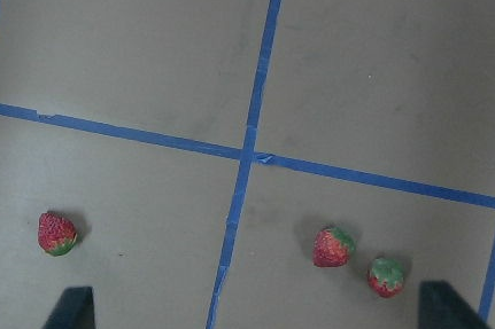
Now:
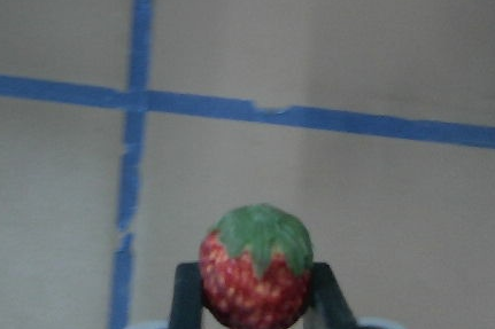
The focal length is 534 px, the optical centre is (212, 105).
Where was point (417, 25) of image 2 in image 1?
[122, 80]
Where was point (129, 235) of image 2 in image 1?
out of view
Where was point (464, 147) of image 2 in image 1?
[142, 144]
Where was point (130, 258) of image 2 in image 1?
out of view
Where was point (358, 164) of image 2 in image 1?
[88, 148]
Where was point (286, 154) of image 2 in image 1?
[51, 139]
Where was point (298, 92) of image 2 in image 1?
[59, 108]
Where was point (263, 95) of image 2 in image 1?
[41, 108]
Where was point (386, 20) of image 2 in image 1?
[107, 75]
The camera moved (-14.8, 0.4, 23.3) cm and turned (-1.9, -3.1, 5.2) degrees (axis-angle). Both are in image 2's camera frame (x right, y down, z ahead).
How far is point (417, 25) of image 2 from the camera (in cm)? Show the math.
Same point in image 1: (122, 80)
Lens distortion: small
Without the rotation = (122, 80) rotated by (1.9, 3.1, -5.2) degrees = (149, 69)
Shift in x = 149 − 417 = -268 px
Pixels from centre = 149 − 212 = -63 px
Depth = (focal length × move right − pixels from centre × move ahead) / shift = (534 × (-14.8) − (-63) × 23.3) / (-268) = (-7903.2 − (-1467.9)) / (-268) = -6435.3 / (-268) = 24.0 cm
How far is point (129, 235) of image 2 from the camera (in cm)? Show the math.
Same point in image 1: out of view, so can't triangulate
Depth ≈ 25.1 cm
